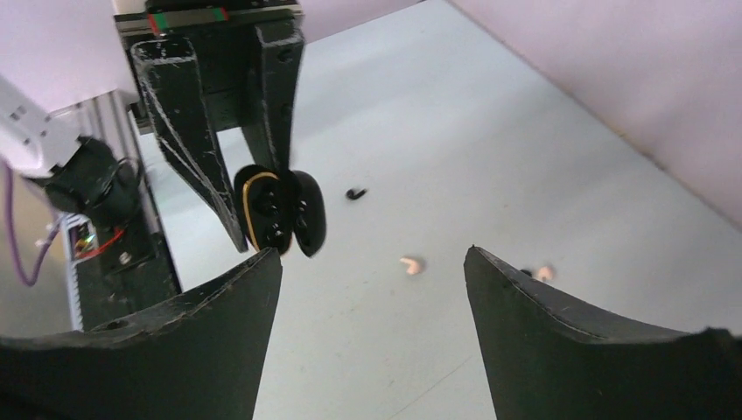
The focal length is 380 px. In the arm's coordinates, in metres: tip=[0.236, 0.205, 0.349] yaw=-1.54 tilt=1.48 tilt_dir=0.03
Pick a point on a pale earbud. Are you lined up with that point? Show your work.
Pale earbud: pixel (411, 265)
Going straight down, the gripper lands at: (382, 391)
Offset right in the image ≈ 0.042 m
Offset up in the image ≈ 0.151 m
Image right, in the arm's axes = (cos(yaw), sin(yaw)) = (cos(-1.54), sin(-1.54)) = (0.031, -1.000)
Image up, in the arm's axes = (-sin(yaw), cos(yaw)) = (1.000, 0.031)
Move = offset right × image right + offset up × image up = 0.042 × (0.031, -1.000) + 0.151 × (1.000, 0.031) = (0.152, -0.037) m
Goal = tip + move = (0.236, 0.205) + (0.152, -0.037) = (0.388, 0.168) m
Length of the move = √(0.152² + (-0.037)²) = 0.156 m
Lined up (within 0.02 m)? 0.156 ≥ 0.02, so no
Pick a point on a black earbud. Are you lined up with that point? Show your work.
Black earbud: pixel (356, 193)
Going straight down, the gripper lands at: (382, 391)
Offset right in the image ≈ -0.036 m
Offset up in the image ≈ 0.274 m
Image right, in the arm's axes = (cos(yaw), sin(yaw)) = (cos(-1.54), sin(-1.54)) = (0.031, -1.000)
Image up, in the arm's axes = (-sin(yaw), cos(yaw)) = (1.000, 0.031)
Move = offset right × image right + offset up × image up = -0.036 × (0.031, -1.000) + 0.274 × (1.000, 0.031) = (0.273, 0.044) m
Goal = tip + move = (0.236, 0.205) + (0.273, 0.044) = (0.509, 0.249) m
Length of the move = √(0.273² + 0.044²) = 0.277 m
Lined up (within 0.02 m)? 0.277 ≥ 0.02, so no
